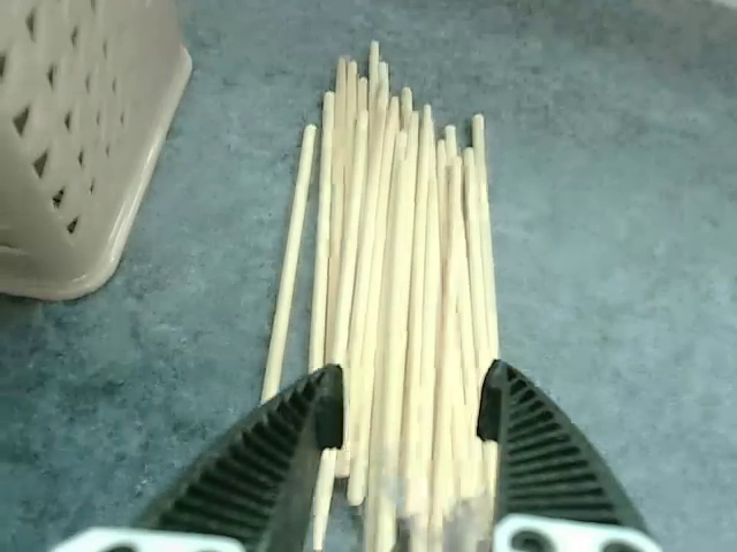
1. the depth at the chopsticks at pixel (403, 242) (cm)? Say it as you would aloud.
twenty-three centimetres
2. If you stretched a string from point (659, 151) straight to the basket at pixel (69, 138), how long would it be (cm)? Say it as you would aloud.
thirty centimetres
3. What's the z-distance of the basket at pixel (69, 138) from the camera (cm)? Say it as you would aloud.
sixteen centimetres
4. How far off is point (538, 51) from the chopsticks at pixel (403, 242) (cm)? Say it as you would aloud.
nineteen centimetres
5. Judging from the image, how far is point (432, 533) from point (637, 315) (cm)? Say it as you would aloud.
fourteen centimetres
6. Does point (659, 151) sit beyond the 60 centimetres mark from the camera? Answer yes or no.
no
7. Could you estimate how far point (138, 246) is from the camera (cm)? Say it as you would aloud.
twenty-one centimetres
